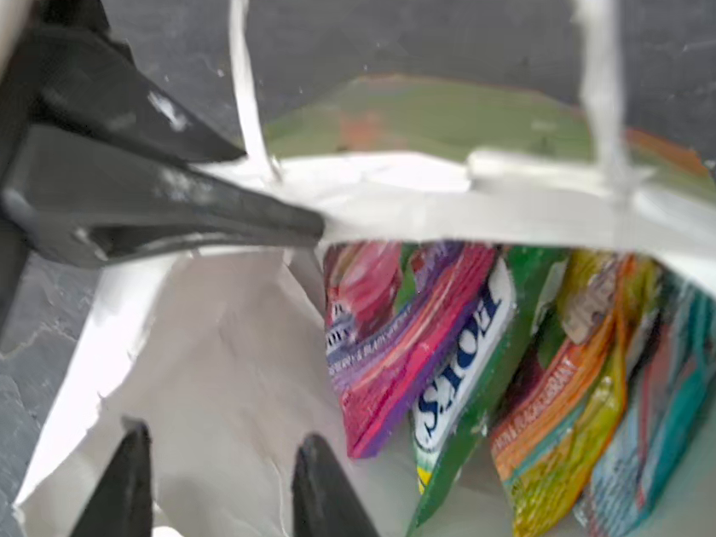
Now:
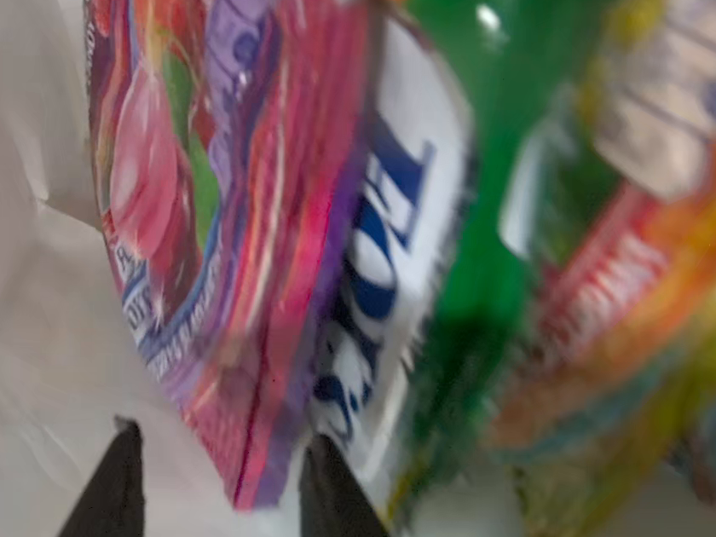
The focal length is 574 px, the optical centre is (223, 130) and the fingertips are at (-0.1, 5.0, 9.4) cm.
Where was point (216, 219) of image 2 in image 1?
[408, 301]
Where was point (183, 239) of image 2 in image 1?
[383, 307]
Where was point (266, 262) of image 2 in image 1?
[425, 324]
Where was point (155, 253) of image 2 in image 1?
[361, 311]
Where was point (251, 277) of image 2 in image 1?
[415, 329]
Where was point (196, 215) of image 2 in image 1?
[396, 298]
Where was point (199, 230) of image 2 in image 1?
[395, 305]
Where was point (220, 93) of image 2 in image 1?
[433, 254]
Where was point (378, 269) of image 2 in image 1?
[470, 345]
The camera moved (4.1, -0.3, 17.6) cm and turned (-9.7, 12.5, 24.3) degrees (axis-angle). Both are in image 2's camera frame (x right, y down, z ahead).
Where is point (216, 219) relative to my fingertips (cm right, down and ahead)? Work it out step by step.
Match in image 1: (408, 301)
Lens distortion: small, but non-square pixels can throw off triangulation
Depth by eye ≈ 10.3 cm
Right of the camera = (x - centre x) * depth / focal length = (216 - 223) * 10.3 / 574 = -0.1 cm
Down from the camera = (y - centre y) * depth / focal length = (219 - 130) * 10.3 / 574 = 1.6 cm
Offset = (right, down, depth) - fingertips = (-0.1, 1.6, 10.3) - (-0.1, 5.0, 9.4) = (0.0, -3.4, 0.9) cm
Between the fingers? no
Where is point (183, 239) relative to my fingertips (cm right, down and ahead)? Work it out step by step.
Match in image 1: (383, 307)
Lens distortion: small
Without the rotation = (383, 307) rotated by (9.7, -12.5, -24.3) degrees = (289, 152)
Parallax in x = 289 - 183 = 106 px
Pixels from centre = 289 - 223 = 66 px
Depth = (focal length * move right - pixels from centre * move ahead) / parallax = (574 * 4.1 - 66 * 17.6) / 106 = (2353.4 - 1161.6) / 106 = 1191.8 / 106 = 11.2 cm
Right of the camera = (x - centre x) * depth / focal length = (183 - 223) * 11.2 / 574 = -0.8 cm
Down from the camera = (y - centre y) * depth / focal length = (239 - 130) * 11.2 / 574 = 2.1 cm
Offset = (right, down, depth) - fingertips = (-0.8, 2.1, 11.2) - (-0.1, 5.0, 9.4) = (-0.7, -2.9, 1.8) cm
Between the fingers? no
